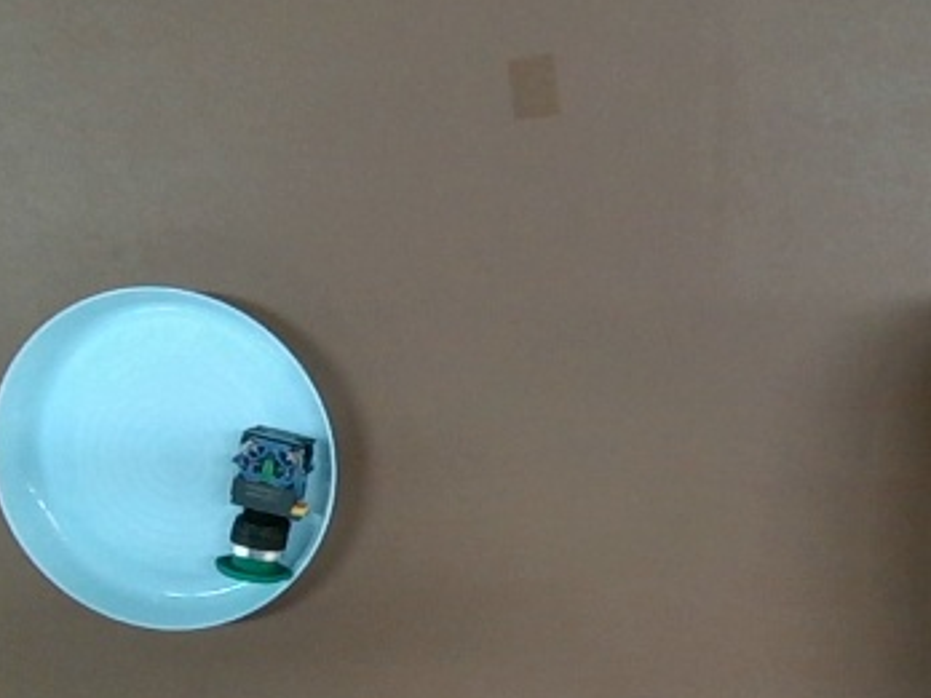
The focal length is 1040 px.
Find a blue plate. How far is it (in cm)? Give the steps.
Pixel: (129, 397)
Endpoints: (3, 378), (321, 538)
Size in pixels = √((321 - 3)² + (538 - 378)²) = 356 px
Physical size ≈ 19.0 cm
Depth = focal length × physical size / size in pixels = 1040 × 19.0 / 356 = 55.5 cm
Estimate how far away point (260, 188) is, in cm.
54.1
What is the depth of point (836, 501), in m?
0.563
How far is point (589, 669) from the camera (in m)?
0.585
